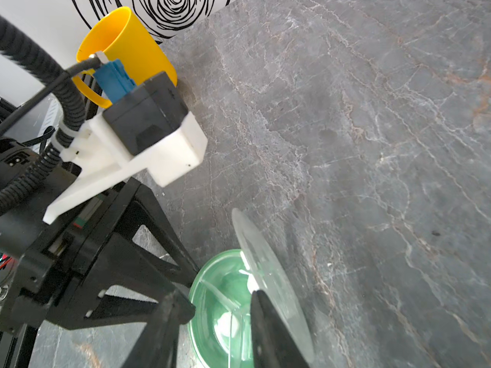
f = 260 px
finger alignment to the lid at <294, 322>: 0.048 metres to the right and 0.064 metres down
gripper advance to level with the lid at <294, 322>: 0.034 metres
